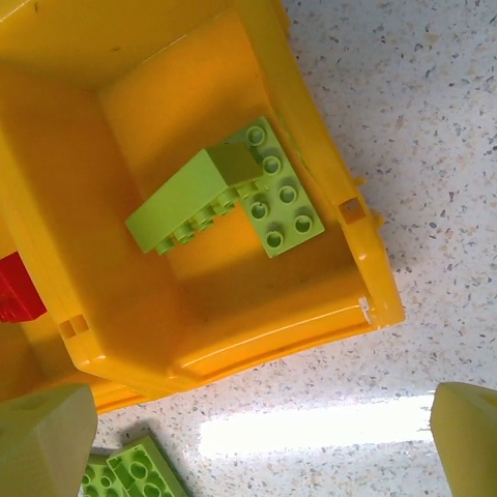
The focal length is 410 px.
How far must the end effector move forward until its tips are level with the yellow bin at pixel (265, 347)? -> ~8.1 cm
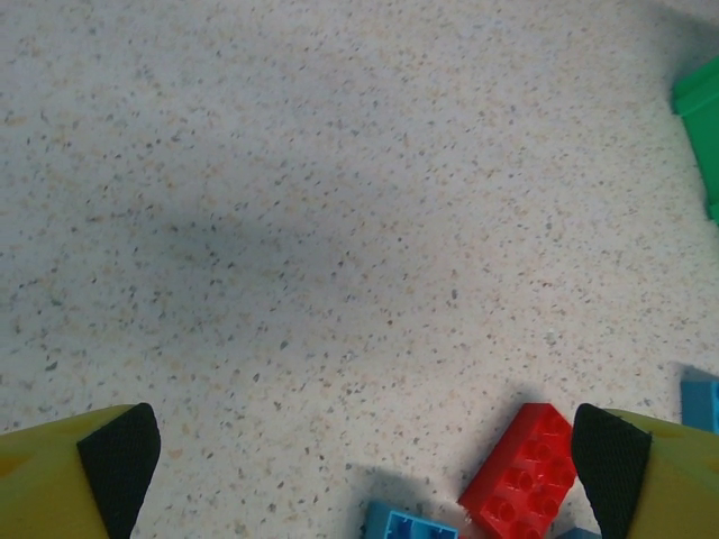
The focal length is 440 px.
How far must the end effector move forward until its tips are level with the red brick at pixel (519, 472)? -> ~6.6 cm
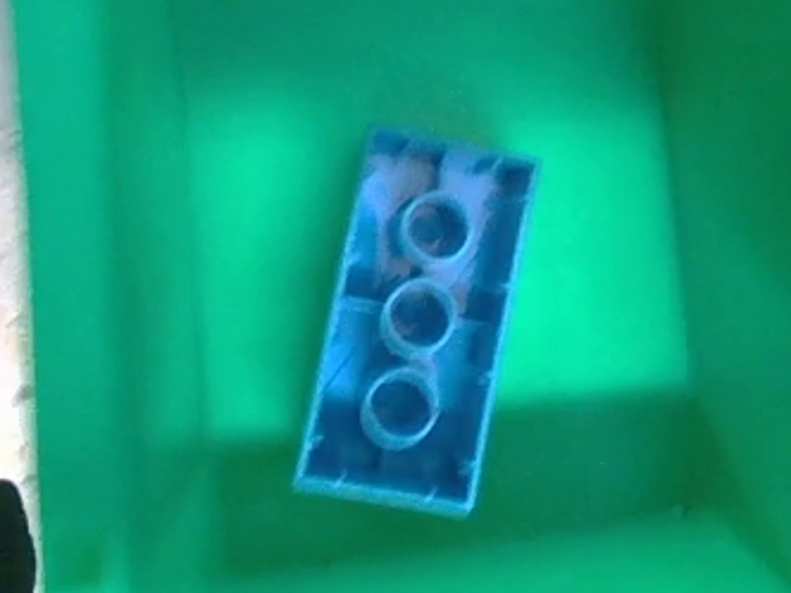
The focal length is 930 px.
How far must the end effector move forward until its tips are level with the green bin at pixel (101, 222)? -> ~2.4 cm
